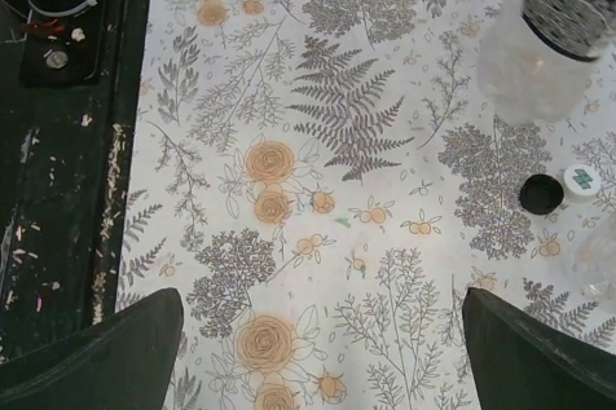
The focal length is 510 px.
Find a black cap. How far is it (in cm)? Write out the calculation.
Position in the image: (542, 194)
Edge pixels: (520, 194), (563, 194)
Size in the image = 563 - 520 = 43 px
True size ≈ 3.1 cm
Distance from the camera = focal length × true size / size in the image = 510 × 3.1 / 43 = 36.8 cm
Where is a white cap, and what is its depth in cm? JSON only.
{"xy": [580, 179], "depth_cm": 38.8}
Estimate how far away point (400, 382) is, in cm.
34.1
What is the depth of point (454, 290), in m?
0.366
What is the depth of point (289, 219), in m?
0.391
